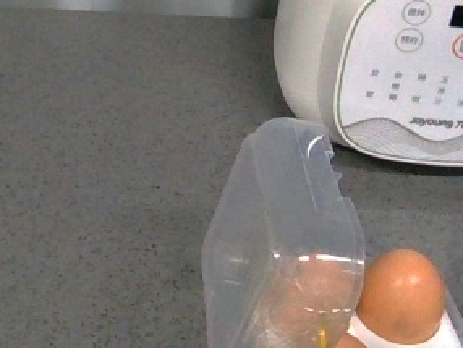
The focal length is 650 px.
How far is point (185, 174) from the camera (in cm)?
45.8
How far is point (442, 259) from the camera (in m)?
0.408
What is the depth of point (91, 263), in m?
0.382
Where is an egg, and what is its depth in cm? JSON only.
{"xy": [400, 306], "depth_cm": 30.2}
